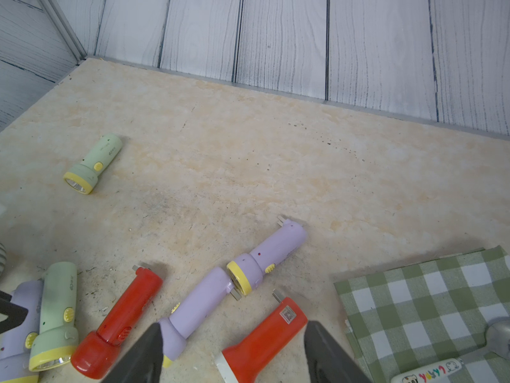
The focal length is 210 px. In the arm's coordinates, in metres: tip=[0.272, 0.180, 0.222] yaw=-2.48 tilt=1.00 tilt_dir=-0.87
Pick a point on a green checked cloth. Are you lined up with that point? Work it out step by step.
Green checked cloth: at (421, 310)
Spot straight below the gripper: (247, 336)
Gap right in the picture ≈ 0.213 m
Gap up in the picture ≈ 0.027 m
Picture right, in the arm's axes = (cos(yaw), sin(yaw)) = (cos(-2.48), sin(-2.48)) = (-0.789, -0.614)
Picture up, in the arm's axes = (-sin(yaw), cos(yaw)) = (0.614, -0.789)
Move = gap right * picture right + gap up * picture up = 0.213 * (-0.789, -0.614) + 0.027 * (0.614, -0.789) = (-0.151, -0.152) m
New position = tip + move = (0.272, 0.180) + (-0.151, -0.152) = (0.121, 0.028) m
Length of the move = sqrt((-0.151)^2 + (-0.152)^2) = 0.214 m
Lined up (within 0.02 m)? 0.214 >= 0.02, so no
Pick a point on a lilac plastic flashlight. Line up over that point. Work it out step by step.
Lilac plastic flashlight: at (9, 369)
Spot straight below the gripper: (247, 336)
Gap right in the picture ≈ -0.282 m
Gap up in the picture ≈ -0.033 m
Picture right, in the arm's axes = (cos(yaw), sin(yaw)) = (cos(-2.48), sin(-2.48)) = (-0.789, -0.614)
Picture up, in the arm's axes = (-sin(yaw), cos(yaw)) = (0.614, -0.789)
Move = gap right * picture right + gap up * picture up = -0.282 * (-0.789, -0.614) + (-0.033) * (0.614, -0.789) = (0.202, 0.199) m
New position = tip + move = (0.272, 0.180) + (0.202, 0.199) = (0.474, 0.379) m
Length of the move = sqrt(0.202^2 + 0.199^2) = 0.284 m
Lined up to begin with (within 0.02 m)? 0.284 >= 0.02, so no
